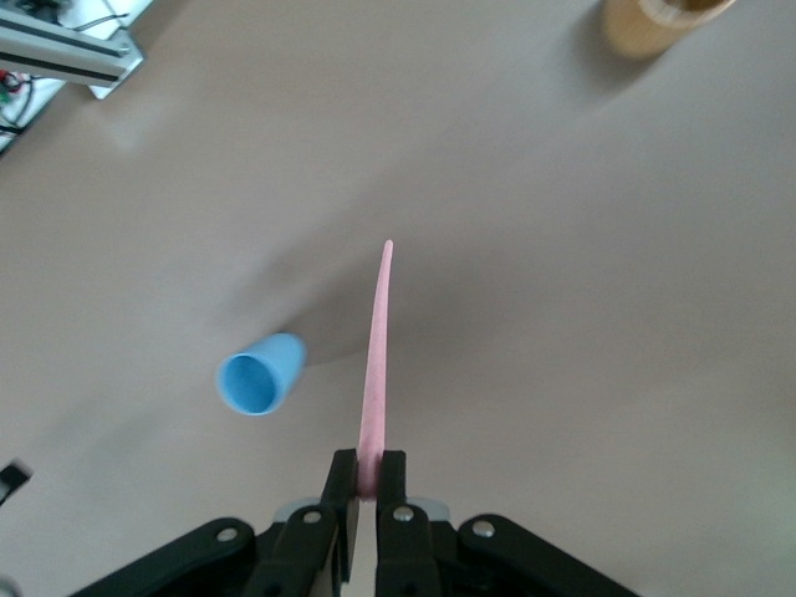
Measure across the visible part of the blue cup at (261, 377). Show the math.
Physical span ≈ 11.3 cm
Edge pixels: (224, 398), (304, 354)
Span in the image = √((304 - 224)² + (398 - 354)²) = 91 px
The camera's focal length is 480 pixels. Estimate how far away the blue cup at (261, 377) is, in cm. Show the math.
Depth = focal length × physical span / span in the image = 480 × 11.3 / 91 = 59.6 cm
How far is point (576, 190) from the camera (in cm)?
52.7
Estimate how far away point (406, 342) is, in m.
0.616
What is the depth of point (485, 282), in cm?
57.5
